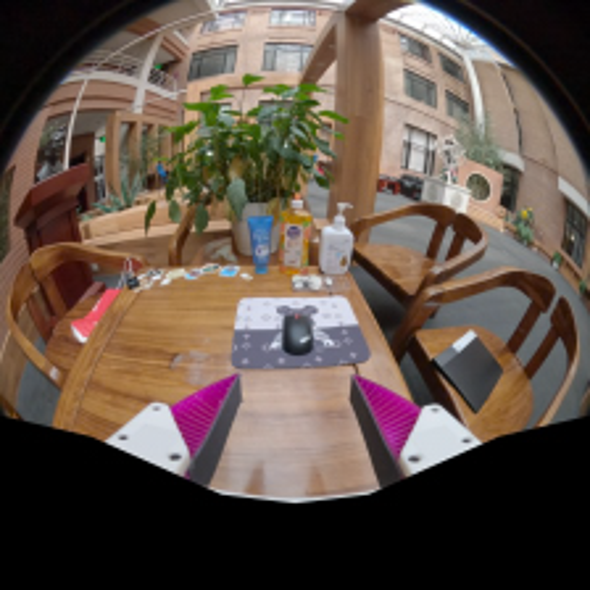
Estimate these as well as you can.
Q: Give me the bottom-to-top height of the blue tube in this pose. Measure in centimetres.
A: 15
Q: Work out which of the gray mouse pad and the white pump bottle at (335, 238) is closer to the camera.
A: gray mouse pad
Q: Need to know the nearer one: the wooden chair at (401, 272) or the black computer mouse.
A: black computer mouse
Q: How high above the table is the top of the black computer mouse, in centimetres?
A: 2
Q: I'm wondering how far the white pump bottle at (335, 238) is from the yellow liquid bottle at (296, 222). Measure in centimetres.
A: 11
